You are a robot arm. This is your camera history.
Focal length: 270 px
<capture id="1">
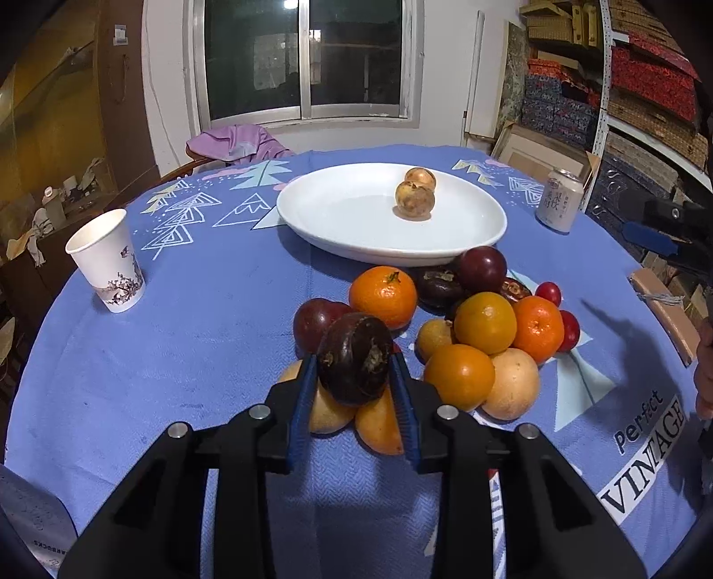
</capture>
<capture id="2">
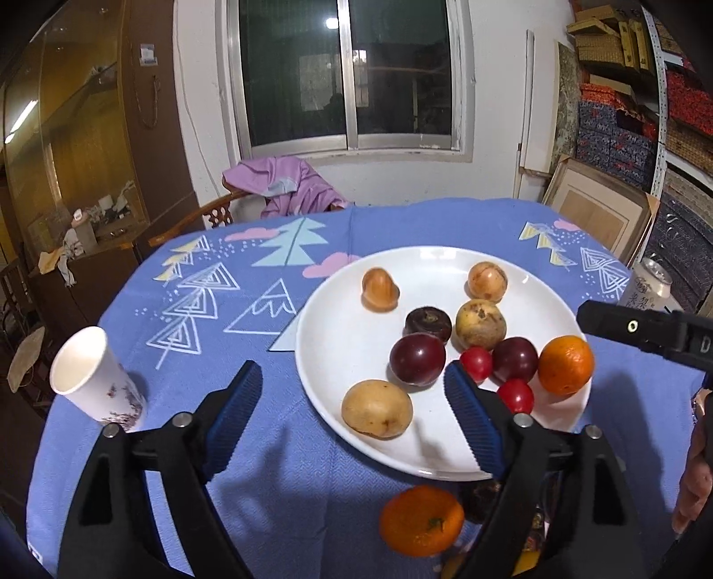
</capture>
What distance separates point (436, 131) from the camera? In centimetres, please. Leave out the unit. 118.8
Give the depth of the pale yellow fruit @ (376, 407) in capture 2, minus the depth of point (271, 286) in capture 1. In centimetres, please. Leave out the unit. -7.9
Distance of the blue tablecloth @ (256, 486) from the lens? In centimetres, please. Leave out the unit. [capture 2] 14.4
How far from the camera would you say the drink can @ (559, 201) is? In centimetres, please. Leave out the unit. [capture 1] 29.4
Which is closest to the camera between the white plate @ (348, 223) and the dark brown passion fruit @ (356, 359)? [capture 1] dark brown passion fruit
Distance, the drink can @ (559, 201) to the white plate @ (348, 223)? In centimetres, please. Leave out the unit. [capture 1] 30.8
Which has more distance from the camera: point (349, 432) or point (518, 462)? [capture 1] point (349, 432)
